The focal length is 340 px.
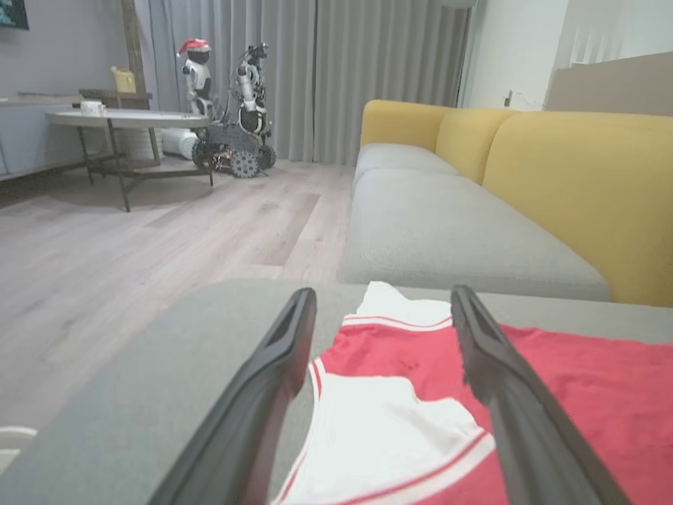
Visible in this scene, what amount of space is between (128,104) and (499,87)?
2.548 m

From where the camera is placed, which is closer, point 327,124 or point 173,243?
point 173,243

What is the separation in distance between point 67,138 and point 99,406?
2.359 meters

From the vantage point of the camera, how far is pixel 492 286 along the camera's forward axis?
25.35 inches

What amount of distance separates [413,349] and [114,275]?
4.054ft

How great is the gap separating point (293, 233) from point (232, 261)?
40.2cm

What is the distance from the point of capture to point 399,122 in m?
2.723

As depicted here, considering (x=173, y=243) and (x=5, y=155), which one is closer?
(x=173, y=243)

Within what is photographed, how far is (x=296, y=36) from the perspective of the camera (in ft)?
10.972

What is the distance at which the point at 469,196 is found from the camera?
1.151 metres

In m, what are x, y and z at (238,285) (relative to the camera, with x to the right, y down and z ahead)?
(-0.141, 0.049, 0.519)

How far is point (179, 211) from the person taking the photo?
6.388ft

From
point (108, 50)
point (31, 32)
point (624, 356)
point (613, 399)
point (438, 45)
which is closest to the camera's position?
point (613, 399)

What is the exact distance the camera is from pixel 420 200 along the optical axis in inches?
40.99

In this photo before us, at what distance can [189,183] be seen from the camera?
2499 millimetres

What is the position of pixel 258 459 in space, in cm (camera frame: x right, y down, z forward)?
(-1.4, 3.8, 6.3)

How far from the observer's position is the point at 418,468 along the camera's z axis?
232mm

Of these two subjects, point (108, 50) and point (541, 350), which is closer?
point (541, 350)

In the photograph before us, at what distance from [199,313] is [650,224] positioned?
32.64 inches

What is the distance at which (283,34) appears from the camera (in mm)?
3347

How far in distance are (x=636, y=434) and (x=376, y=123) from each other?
2785 mm

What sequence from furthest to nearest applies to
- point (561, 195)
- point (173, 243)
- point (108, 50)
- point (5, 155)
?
point (108, 50) > point (5, 155) > point (173, 243) > point (561, 195)

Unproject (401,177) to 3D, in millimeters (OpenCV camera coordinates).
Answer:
(264, -306, 1390)
